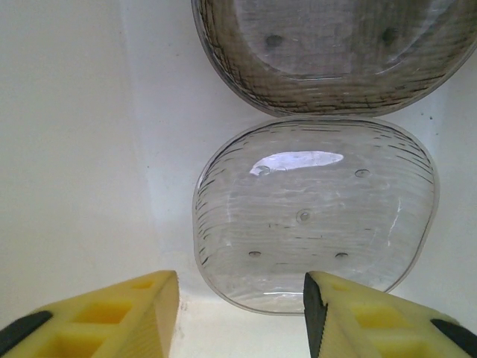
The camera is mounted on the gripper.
Left or right of the gripper: the top plate at column 297, row 56? Tell me briefly.
Answer:
Right!
Please report the distance between the lens and the top plate at column 297, row 56. Tell me briefly.
Answer:
Roughly 0.161m.
camera view, up or down, to get the fingers pointed at the top plate at column 297, row 56
Tell me briefly.
Answer:
Up.
